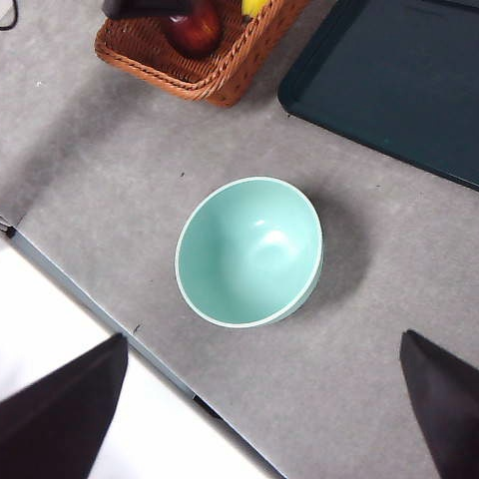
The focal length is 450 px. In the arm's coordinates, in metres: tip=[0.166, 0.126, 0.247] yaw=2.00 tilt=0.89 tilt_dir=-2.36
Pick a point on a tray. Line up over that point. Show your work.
Tray: pixel (435, 90)
Going straight down, the gripper lands at: (392, 413)
Offset right in the picture ~ 0.066 m
Offset up in the picture ~ 0.253 m
Picture right, in the arm's axes = (cos(yaw), sin(yaw)) = (cos(2.00), sin(2.00)) = (-0.416, 0.909)
Picture up, in the arm's axes = (-sin(yaw), cos(yaw)) = (-0.909, -0.416)
Move = offset right * picture right + offset up * picture up = 0.066 * (-0.416, 0.909) + 0.253 * (-0.909, -0.416) = (-0.257, -0.045) m
Target = tip + move = (0.166, 0.126) + (-0.257, -0.045) = (-0.091, 0.081) m
Length of the move = sqrt((-0.257)**2 + (-0.045)**2) = 0.261 m
Lined up before moving (within 0.02 m)? 0.261 >= 0.02, so no
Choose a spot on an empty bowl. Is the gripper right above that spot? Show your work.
Empty bowl: pixel (249, 251)
Going straight down, the gripper lands at: (392, 413)
Offset right in the picture ~ -0.105 m
Offset up in the picture ~ 0.133 m
Picture right, in the arm's axes = (cos(yaw), sin(yaw)) = (cos(2.00), sin(2.00)) = (-0.416, 0.909)
Picture up, in the arm's axes = (-sin(yaw), cos(yaw)) = (-0.909, -0.416)
Move = offset right * picture right + offset up * picture up = -0.105 * (-0.416, 0.909) + 0.133 * (-0.909, -0.416) = (-0.077, -0.151) m
Target = tip + move = (0.166, 0.126) + (-0.077, -0.151) = (0.089, -0.025) m
Length of the move = sqrt((-0.077)**2 + (-0.151)**2) = 0.169 m
Lined up (within 0.02 m)? 0.169 >= 0.02, so no
